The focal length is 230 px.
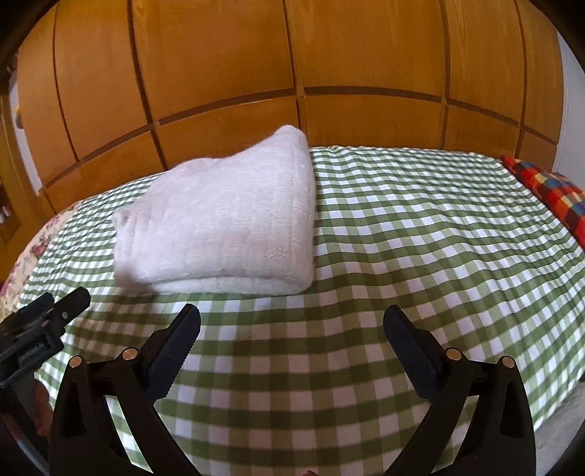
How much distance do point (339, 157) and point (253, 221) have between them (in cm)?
29.2

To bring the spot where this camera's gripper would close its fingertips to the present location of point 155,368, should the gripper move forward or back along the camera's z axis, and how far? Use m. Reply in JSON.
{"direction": "back", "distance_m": 0.068}

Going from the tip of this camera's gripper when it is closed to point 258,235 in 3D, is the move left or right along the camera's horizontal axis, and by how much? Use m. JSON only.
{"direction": "left", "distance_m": 0.030}

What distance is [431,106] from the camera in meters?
0.426

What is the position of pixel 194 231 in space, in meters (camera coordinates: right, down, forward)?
(-0.094, -0.013, 0.203)

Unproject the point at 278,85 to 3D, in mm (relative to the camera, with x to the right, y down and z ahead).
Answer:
(-33, -363, 425)

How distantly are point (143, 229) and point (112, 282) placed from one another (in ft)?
0.354

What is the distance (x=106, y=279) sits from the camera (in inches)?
9.78

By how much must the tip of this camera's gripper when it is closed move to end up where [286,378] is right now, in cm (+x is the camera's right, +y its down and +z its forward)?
(-0.6, 5.9, 1.3)

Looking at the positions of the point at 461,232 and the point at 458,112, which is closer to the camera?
the point at 461,232

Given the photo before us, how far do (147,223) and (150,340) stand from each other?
0.207 m

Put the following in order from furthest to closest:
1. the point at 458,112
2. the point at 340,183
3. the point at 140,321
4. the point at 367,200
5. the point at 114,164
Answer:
the point at 114,164, the point at 458,112, the point at 340,183, the point at 367,200, the point at 140,321

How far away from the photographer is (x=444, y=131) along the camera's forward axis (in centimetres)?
46.9

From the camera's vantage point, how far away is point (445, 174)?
0.361 meters

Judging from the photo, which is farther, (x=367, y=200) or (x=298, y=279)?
(x=367, y=200)

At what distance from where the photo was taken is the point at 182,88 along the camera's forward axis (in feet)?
1.339

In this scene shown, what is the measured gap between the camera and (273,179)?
0.758ft

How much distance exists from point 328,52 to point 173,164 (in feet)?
1.643

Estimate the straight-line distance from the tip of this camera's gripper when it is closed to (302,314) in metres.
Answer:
0.060

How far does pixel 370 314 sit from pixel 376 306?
1.2cm

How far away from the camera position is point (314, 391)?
0.133 m

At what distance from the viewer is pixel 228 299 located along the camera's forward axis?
0.205m

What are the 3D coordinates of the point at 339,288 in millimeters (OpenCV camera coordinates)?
(42, 39, 199)

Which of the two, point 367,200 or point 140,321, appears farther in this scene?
point 367,200

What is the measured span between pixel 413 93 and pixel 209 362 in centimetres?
65.2

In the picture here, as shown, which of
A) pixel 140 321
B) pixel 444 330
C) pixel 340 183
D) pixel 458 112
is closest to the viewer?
pixel 444 330

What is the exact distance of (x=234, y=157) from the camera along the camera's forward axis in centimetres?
28.4
